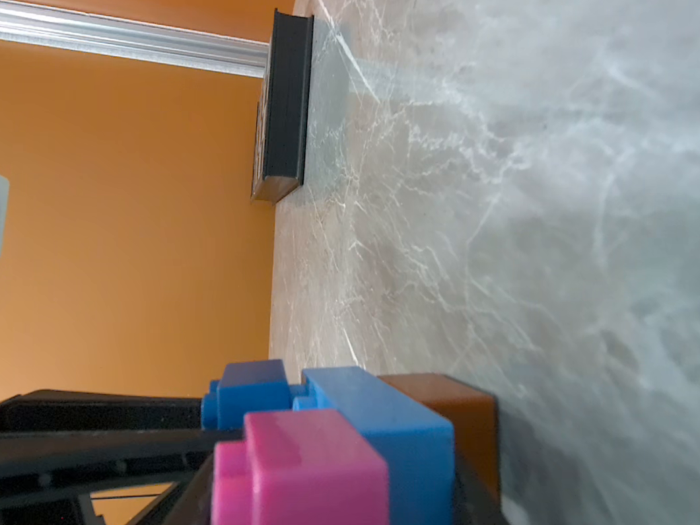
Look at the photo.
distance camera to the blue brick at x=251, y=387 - 13 centimetres
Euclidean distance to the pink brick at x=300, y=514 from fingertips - 4 centimetres
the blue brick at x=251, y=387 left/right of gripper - left
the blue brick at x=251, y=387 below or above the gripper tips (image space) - above
